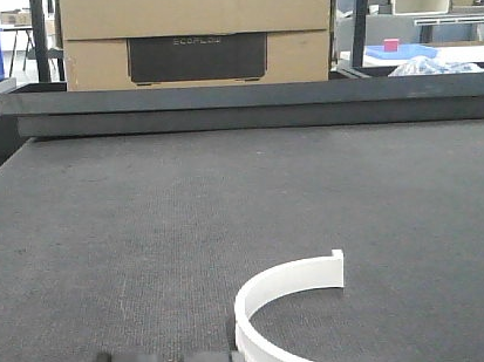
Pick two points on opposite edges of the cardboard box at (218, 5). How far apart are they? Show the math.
Physical size ≈ 45.8 cm
Endpoints: (60, 5), (329, 5)
Size in pixels = 329 − 60 = 269 px
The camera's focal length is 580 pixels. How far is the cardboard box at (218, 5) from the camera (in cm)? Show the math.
Distance = focal length × physical size / size in pixels = 580 × 45.8 / 269 = 98.8 cm
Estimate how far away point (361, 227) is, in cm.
59.2
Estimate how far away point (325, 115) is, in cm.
102.8
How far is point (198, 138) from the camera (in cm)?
100.0
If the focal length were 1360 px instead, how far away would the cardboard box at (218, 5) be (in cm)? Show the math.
Distance = focal length × physical size / size in pixels = 1360 × 45.8 / 269 = 231.6 cm
